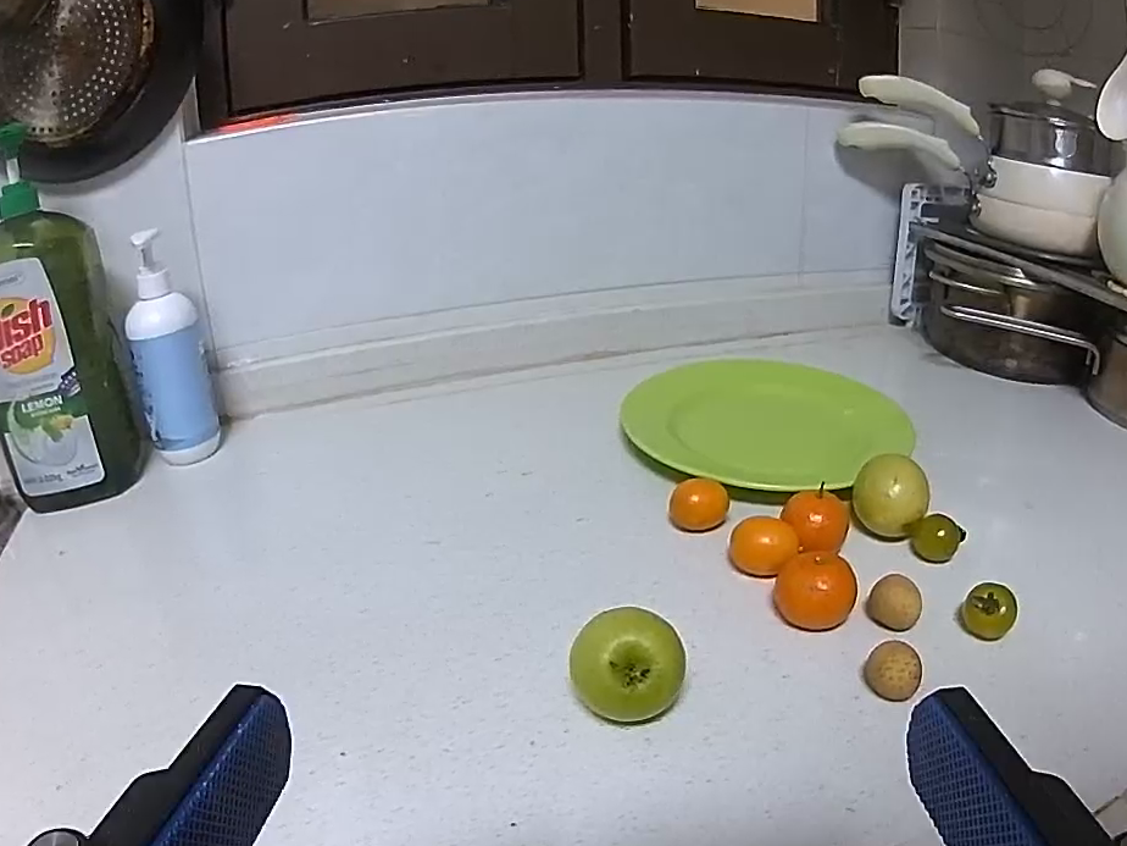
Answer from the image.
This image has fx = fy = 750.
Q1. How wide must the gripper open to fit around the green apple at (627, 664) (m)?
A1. Approx. 0.050 m

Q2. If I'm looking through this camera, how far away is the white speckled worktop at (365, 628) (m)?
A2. Approx. 0.372 m

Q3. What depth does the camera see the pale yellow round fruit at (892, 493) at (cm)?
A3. Approx. 41.8 cm

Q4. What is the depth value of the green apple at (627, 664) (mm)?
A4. Approx. 303 mm

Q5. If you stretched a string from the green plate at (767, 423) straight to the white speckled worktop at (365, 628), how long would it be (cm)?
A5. Approx. 34.3 cm

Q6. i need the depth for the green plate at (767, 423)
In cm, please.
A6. Approx. 57.1 cm

